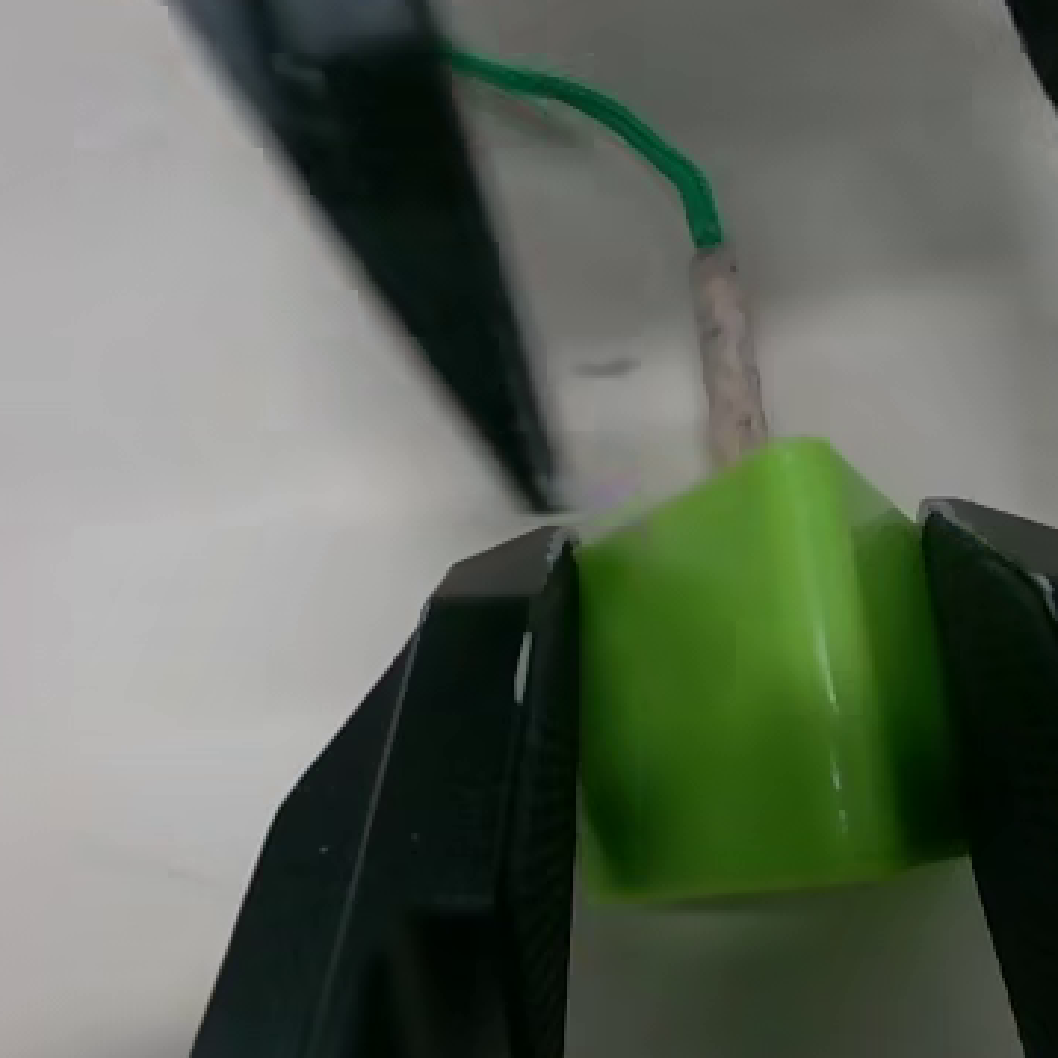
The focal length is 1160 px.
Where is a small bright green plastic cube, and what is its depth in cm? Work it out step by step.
Location: (769, 746)
Edges: (749, 458), (774, 889)
Size in pixels = sqrt((774 - 749)^2 + (889 - 458)^2) = 432 px
Actual size: about 3.0 cm
Depth = focal length * actual size / size in pixels = 1160 * 3.0 / 432 = 8.1 cm
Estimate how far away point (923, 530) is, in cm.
9.3
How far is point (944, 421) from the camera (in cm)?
11.2
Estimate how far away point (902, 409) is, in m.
0.11
